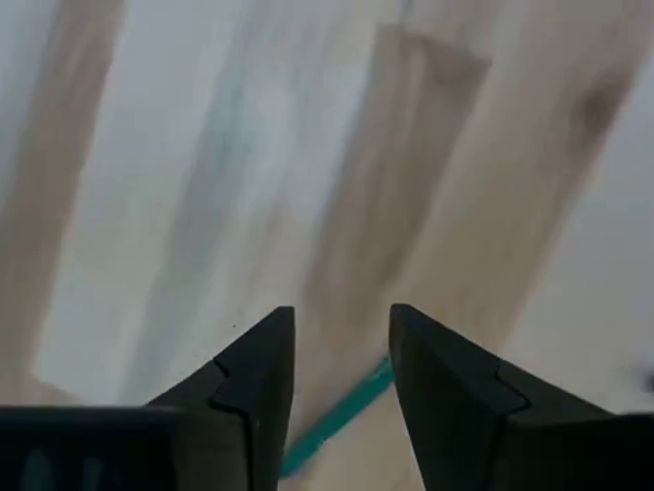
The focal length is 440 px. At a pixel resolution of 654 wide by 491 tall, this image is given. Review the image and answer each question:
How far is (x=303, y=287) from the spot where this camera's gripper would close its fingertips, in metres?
0.058

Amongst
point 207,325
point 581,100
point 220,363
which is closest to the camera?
point 220,363

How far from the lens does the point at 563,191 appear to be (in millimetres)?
150

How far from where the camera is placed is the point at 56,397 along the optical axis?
0.186 m

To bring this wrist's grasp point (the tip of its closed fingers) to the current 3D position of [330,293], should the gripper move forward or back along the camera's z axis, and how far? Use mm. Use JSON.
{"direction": "forward", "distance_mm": 55}

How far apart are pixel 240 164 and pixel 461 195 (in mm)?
79

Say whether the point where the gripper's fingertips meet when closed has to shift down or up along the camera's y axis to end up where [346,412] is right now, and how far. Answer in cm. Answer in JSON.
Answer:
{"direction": "down", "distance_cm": 4.4}

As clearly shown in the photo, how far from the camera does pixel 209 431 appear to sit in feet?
0.141

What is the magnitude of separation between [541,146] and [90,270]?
17.5cm

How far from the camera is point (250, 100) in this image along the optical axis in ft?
0.519

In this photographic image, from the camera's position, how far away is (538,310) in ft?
0.514

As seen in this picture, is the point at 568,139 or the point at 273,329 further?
the point at 568,139

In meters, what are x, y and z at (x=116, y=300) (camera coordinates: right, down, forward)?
(-0.086, 0.023, 0.176)

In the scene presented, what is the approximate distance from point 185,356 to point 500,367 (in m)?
0.136

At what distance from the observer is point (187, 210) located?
16.7 centimetres

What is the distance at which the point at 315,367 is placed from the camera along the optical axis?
0.170 m

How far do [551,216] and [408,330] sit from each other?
0.293 ft

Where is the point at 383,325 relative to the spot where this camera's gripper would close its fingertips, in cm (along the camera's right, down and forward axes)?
(1.6, 0.9, 5.4)

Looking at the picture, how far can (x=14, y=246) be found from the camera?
0.178 m

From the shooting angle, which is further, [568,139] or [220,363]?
[568,139]

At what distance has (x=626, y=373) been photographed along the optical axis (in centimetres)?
15.6

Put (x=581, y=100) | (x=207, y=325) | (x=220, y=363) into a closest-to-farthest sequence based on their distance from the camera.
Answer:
1. (x=220, y=363)
2. (x=581, y=100)
3. (x=207, y=325)

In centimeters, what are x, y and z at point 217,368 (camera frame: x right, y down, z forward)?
(-1.8, 2.0, 7.1)

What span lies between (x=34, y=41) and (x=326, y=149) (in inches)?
4.80

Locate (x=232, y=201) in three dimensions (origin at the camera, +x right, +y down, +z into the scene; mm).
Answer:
(-36, -17, 164)
